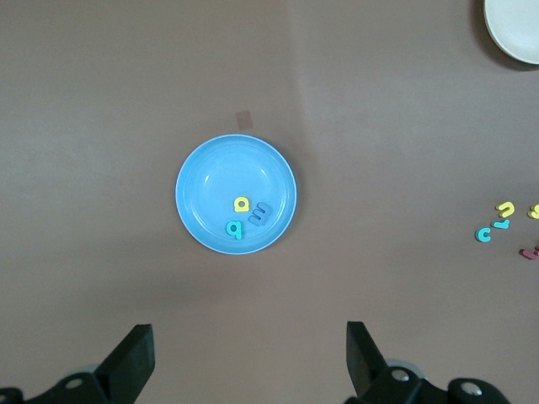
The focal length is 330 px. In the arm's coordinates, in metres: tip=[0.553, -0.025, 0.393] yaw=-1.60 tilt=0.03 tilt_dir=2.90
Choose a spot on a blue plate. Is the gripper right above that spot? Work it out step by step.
Blue plate: at (231, 167)
Going straight down, the gripper lands at: (267, 214)
Offset right in the picture ≈ -0.060 m
Offset up in the picture ≈ 0.079 m
Picture right, in the arm's axes = (cos(yaw), sin(yaw)) = (cos(-1.60), sin(-1.60)) = (-0.029, -1.000)
Picture up, in the arm's axes = (-sin(yaw), cos(yaw)) = (1.000, -0.029)
Move = offset right × picture right + offset up × picture up = -0.060 × (-0.029, -1.000) + 0.079 × (1.000, -0.029) = (0.081, 0.058) m
New position = tip + move = (0.553, -0.025) + (0.081, 0.058) = (0.634, 0.033) m
Distance to move = √(0.081² + 0.058²) = 0.100 m
Lined up (within 0.02 m)? 0.100 ≥ 0.02, so no
